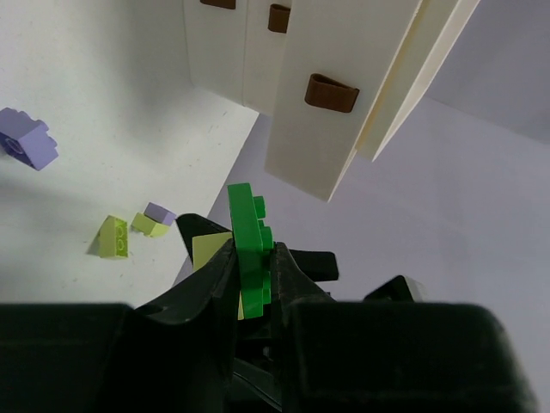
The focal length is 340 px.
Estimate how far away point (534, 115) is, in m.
0.647
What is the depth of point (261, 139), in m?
0.797
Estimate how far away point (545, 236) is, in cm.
68.8
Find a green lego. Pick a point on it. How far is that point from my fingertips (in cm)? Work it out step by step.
Where the fingertips would meet: at (256, 247), depth ≈ 14.9 cm
Green lego: at (253, 237), depth ≈ 12.8 cm
Forward = object depth − fingertip depth = 12.8 − 14.9 = -2.1 cm
Right of the fingertips ≈ -0.1 cm
Down from the fingertips ≈ -0.6 cm
Total distance = √(forward² + right² + down²) = √((-2.1)² + (-0.1)² + (-0.6)²) = 2.2 cm
